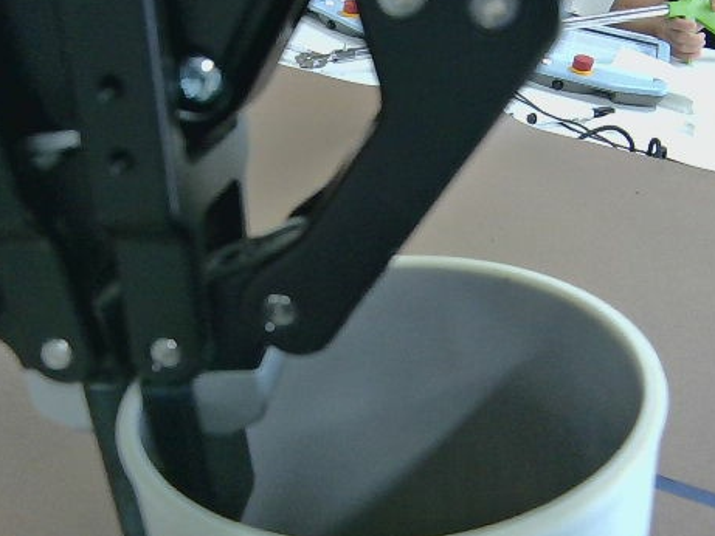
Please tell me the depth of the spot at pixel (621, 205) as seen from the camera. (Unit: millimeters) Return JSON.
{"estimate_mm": 640}
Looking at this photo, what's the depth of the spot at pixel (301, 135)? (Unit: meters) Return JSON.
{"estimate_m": 0.668}
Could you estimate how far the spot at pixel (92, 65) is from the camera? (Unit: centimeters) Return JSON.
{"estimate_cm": 8.4}
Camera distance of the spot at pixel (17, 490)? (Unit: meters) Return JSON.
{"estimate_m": 0.362}
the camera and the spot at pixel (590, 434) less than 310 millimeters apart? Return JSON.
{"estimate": true}
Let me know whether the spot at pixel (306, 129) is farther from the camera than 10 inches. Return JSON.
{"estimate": true}
